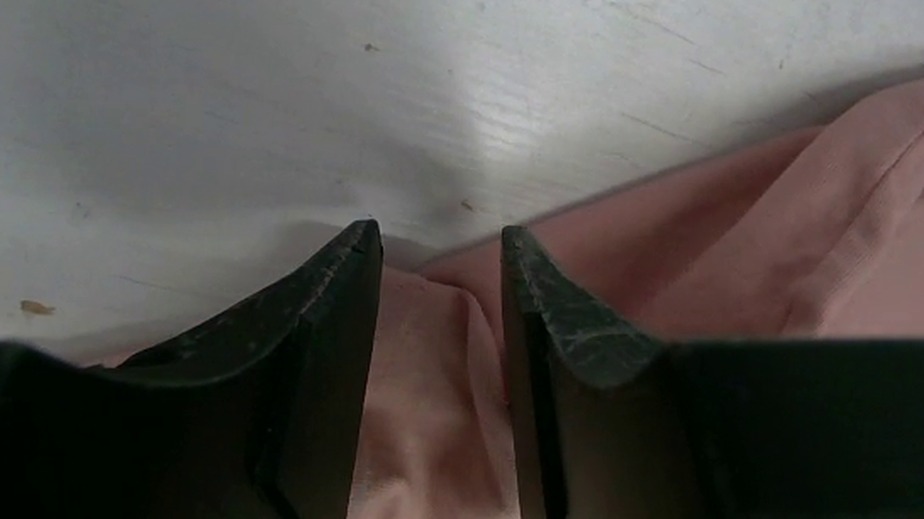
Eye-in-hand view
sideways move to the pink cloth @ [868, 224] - Right 11 cm.
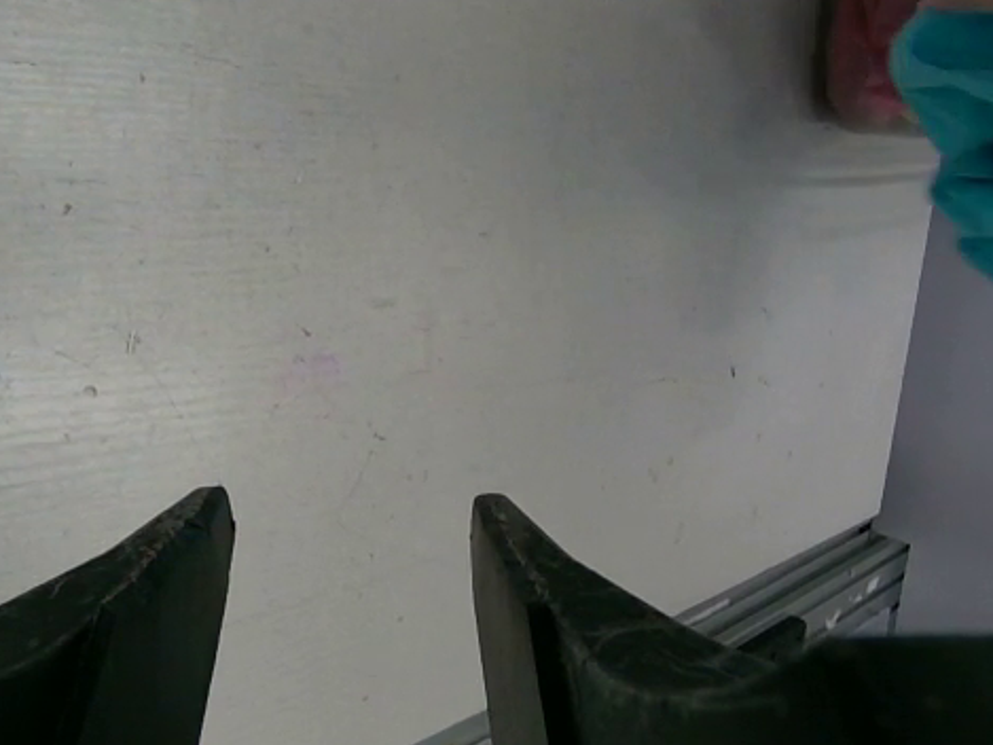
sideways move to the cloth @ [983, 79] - Right 24 cm.
